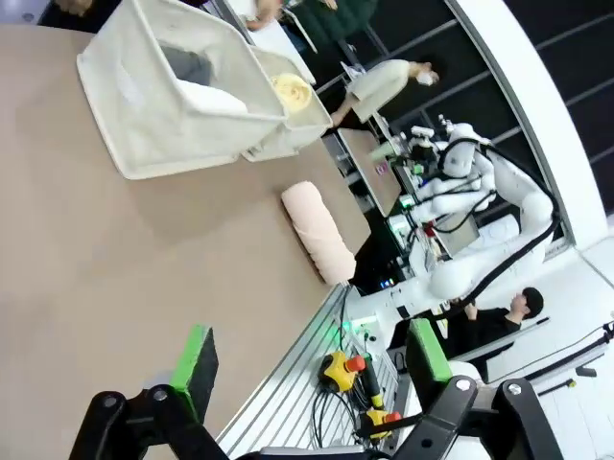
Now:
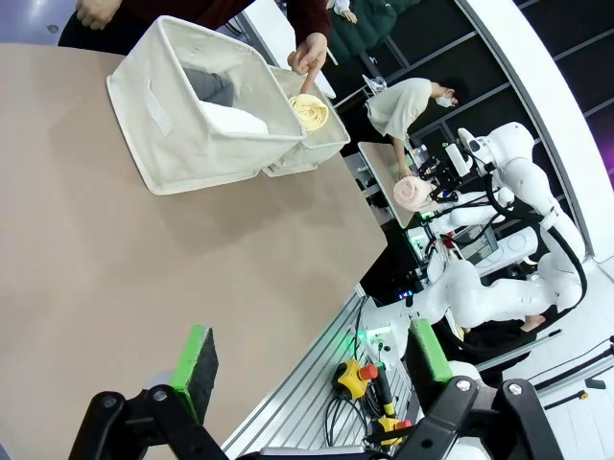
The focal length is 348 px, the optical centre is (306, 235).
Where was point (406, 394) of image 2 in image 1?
[393, 385]
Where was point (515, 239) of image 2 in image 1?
[496, 227]
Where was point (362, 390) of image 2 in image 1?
[349, 382]
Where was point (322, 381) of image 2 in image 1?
[308, 374]
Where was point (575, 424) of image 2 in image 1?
[561, 409]
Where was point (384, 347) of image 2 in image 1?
[369, 337]
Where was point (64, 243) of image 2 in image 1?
[28, 234]
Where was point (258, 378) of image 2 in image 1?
[243, 376]
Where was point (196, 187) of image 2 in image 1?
[171, 171]
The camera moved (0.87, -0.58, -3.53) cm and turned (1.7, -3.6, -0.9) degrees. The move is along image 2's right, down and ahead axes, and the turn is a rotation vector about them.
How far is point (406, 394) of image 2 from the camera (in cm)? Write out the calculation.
Match in image 1: (393, 385)
Lens distortion: too large to triangulate
Estimated depth ≈ 113.1 cm
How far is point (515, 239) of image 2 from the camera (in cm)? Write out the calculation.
Match in image 1: (496, 227)
Lens distortion: too large to triangulate
Estimated depth ≈ 366.3 cm
